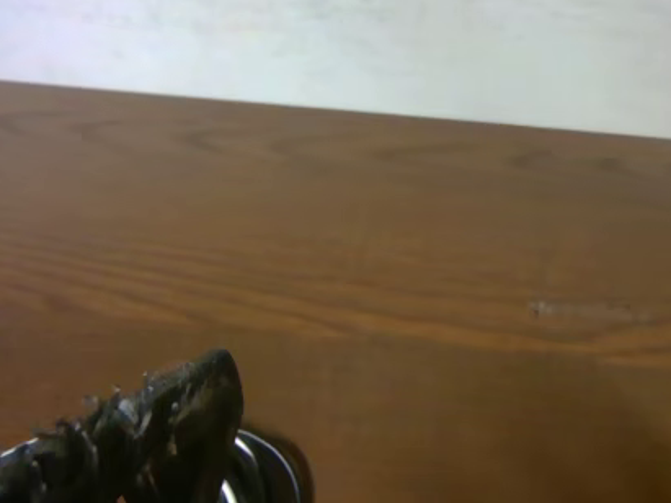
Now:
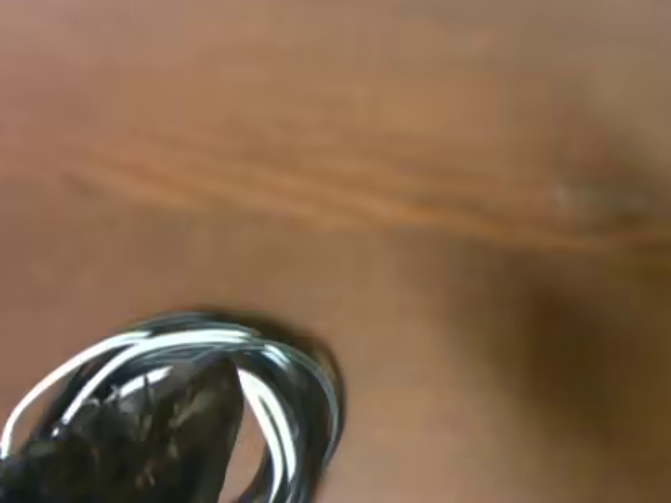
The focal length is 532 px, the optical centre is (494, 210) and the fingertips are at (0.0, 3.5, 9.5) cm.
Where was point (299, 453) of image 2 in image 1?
out of view
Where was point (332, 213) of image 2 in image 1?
[316, 326]
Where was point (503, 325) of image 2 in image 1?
[486, 420]
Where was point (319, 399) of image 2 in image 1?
[283, 493]
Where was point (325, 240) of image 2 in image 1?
[307, 349]
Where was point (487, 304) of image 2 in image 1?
[469, 401]
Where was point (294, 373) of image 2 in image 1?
[260, 466]
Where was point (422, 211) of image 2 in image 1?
[405, 324]
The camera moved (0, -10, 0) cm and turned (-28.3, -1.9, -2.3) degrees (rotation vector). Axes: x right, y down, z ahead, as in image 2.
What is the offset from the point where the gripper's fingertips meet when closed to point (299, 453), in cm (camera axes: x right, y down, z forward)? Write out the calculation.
Match in image 1: out of view, so can't triangulate
Depth ≈ 25.5 cm
Right of the camera ≈ -9.5 cm
Down from the camera ≈ 11.8 cm
From the fingertips = (right, down, depth) − fingertips = (-9.5, 11.8, 25.5) − (0.0, 3.5, 9.5) = (-9.5, 8.3, 16.0) cm
Would closing now pinch that exact spot? no
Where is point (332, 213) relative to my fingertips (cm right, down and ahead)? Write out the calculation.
Match in image 1: (316, 326)
Lens distortion: small
Without the rotation = (316, 326) rotated by (28.3, 1.9, 2.3) degrees = (333, 51)
Parallax in y = 51 − 213 = -162 px
Pixels from centre = 51 − 210 = -159 px
Depth = (focal length × move down − pixels from centre × move ahead) ÷ parallax = (532 × (-10) − (-159) × 0) ÷ (-162) = (-5320 − 0) ÷ (-162) = -5320 ÷ (-162) = 32.8 cm
Right of the camera = (x − centre x) × depth ÷ focal length = (332 − 494) × 32.8 ÷ 532 = -10.0 cm
Down from the camera = (y − centre y) × depth ÷ focal length = (213 − 210) × 32.8 ÷ 532 = 0.2 cm
From the fingertips = (right, down, depth) − fingertips = (-10.0, 0.2, 32.8) − (0.0, 3.5, 9.5) = (-10.0, -3.3, 23.3) cm
Would closing now pinch that exact spot? no
